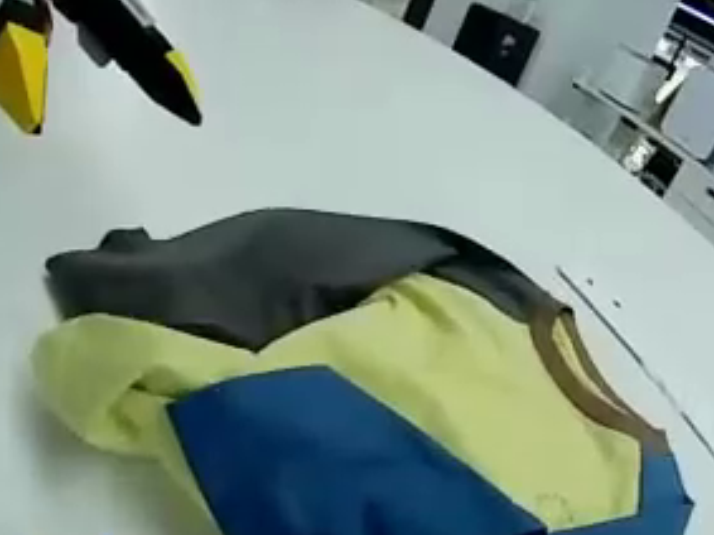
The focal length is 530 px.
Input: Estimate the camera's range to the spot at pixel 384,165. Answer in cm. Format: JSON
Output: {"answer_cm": 51.7}
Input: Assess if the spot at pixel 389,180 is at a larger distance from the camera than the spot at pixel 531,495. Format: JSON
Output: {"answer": true}
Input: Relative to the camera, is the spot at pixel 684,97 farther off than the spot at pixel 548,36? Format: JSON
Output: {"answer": false}
